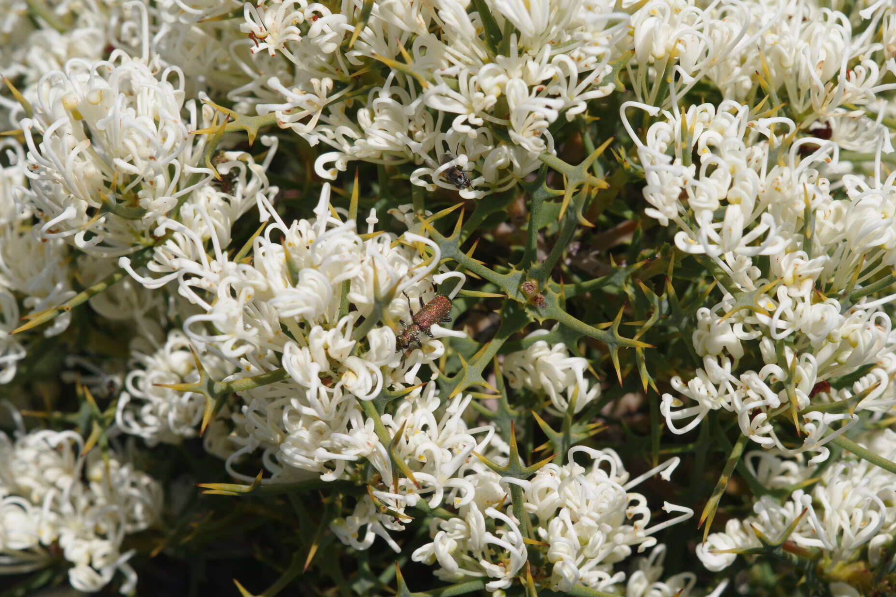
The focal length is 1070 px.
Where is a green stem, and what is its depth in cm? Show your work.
Pixel: (89, 290)
Opposite edges: (13, 333), (155, 246)
Span in pixels = √((155 - 13)² + (333 - 246)²) = 167 px
Real span ≈ 2.4 cm
Depth = focal length × real span / span in pixels = 1070 × 2.4 / 167 = 15.4 cm
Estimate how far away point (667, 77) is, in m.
0.15
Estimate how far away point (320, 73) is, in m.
0.15
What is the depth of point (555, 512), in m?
0.15
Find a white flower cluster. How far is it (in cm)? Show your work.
Pixel: (563, 524)
Opposite edges: (412, 555), (690, 510)
Span in pixels = √((690 - 412)² + (555 - 510)²) = 282 px
Real span ≈ 3.9 cm
Depth = focal length × real span / span in pixels = 1070 × 3.9 / 282 = 14.8 cm
